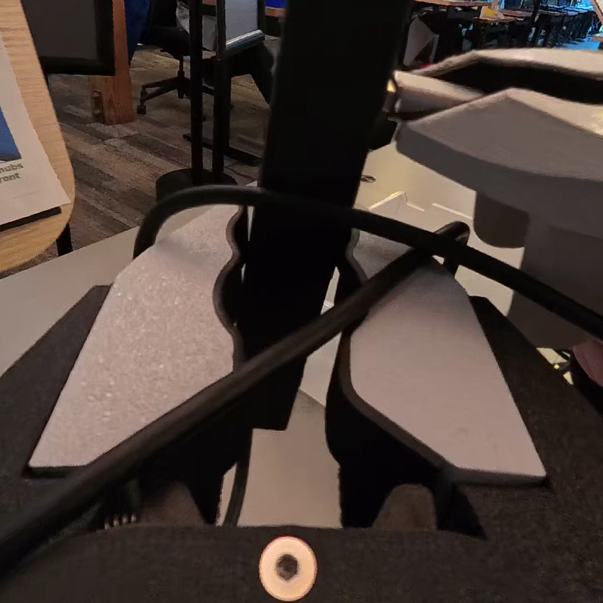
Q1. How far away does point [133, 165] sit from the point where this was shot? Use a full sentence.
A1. The estimated depth of point [133, 165] from the camera is 237.1 cm.

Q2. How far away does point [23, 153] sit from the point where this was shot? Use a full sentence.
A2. The estimated depth of point [23, 153] from the camera is 25.3 cm.

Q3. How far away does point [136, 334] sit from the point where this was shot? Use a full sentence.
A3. The estimated depth of point [136, 334] from the camera is 8.4 cm.

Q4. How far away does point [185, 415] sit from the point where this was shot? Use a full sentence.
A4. The estimated depth of point [185, 415] from the camera is 7.0 cm.

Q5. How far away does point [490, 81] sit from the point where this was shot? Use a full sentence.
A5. The estimated depth of point [490, 81] from the camera is 10.3 cm.

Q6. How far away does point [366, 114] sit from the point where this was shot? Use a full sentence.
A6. The estimated depth of point [366, 114] from the camera is 8.9 cm.

